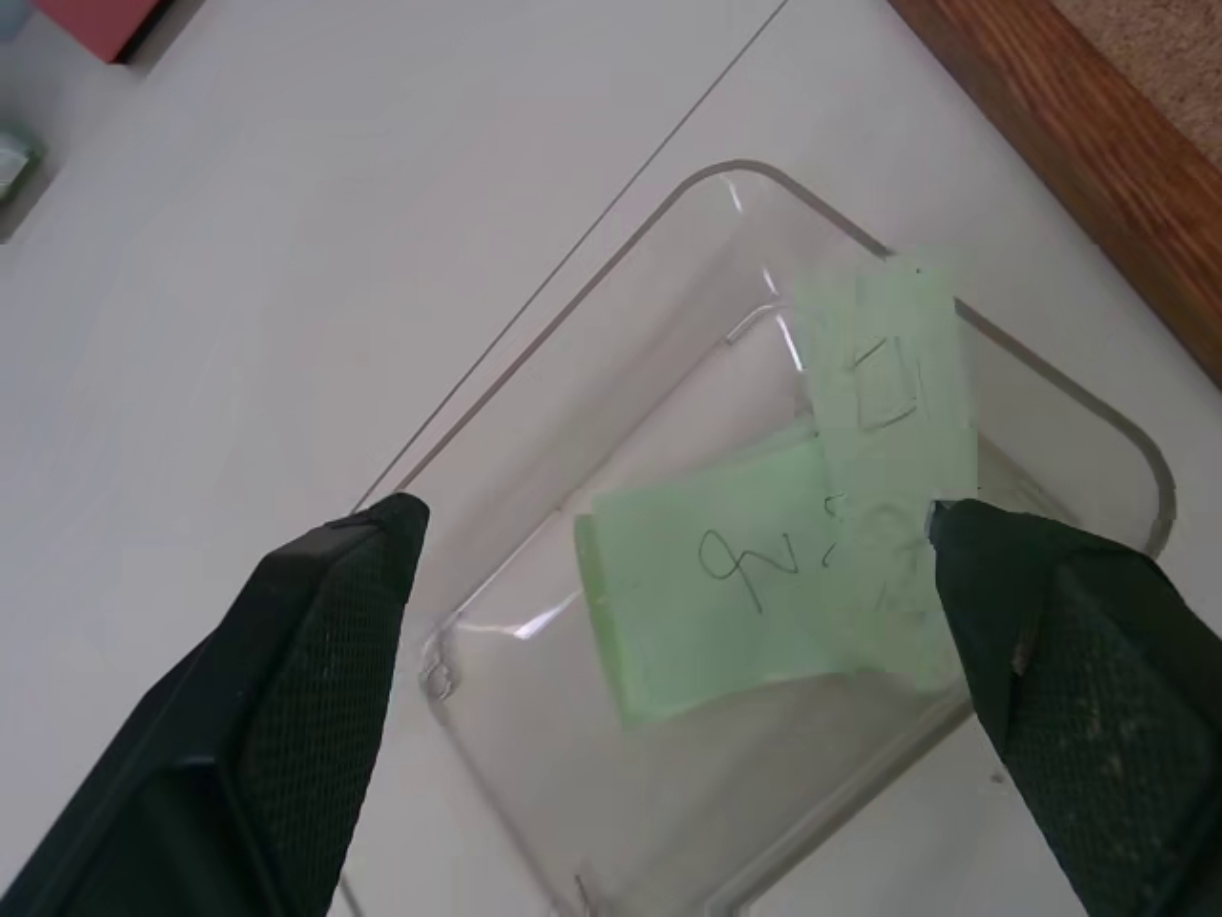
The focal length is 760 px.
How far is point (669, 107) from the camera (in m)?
0.208
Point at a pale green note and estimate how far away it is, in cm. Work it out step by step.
Location: (701, 564)
Endpoints: (592, 617), (823, 554)
Size in the image = √((823 - 592)² + (617 - 554)²) = 239 px
Physical size ≈ 5.4 cm
Depth = focal length × physical size / size in the image = 760 × 5.4 / 239 = 17.2 cm
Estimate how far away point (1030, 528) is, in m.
0.080
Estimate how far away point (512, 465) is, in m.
0.200
